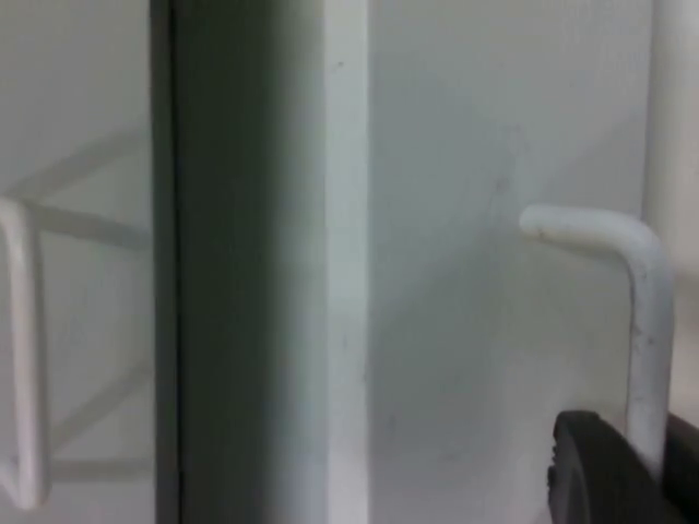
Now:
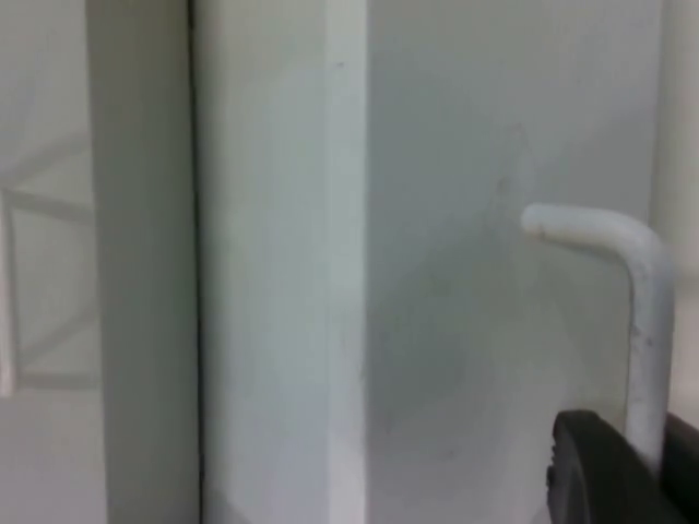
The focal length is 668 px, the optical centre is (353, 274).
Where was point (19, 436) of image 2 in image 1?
out of view
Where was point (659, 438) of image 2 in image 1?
on the gripper
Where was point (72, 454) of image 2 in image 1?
out of view
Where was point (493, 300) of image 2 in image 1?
out of view
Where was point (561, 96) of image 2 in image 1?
out of view
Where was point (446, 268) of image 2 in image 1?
out of view
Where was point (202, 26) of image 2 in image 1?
out of view
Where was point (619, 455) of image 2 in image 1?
on the gripper
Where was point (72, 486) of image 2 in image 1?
out of view
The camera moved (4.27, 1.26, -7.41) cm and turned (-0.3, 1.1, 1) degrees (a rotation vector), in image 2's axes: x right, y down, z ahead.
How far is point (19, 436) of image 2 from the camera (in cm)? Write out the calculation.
Match in image 1: out of view, so can't triangulate
Depth by eye ≈ 25.5 cm
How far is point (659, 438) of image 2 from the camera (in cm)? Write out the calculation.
Match in image 1: it moves with the camera, so can't triangulate
Depth by eye ≈ 10.8 cm
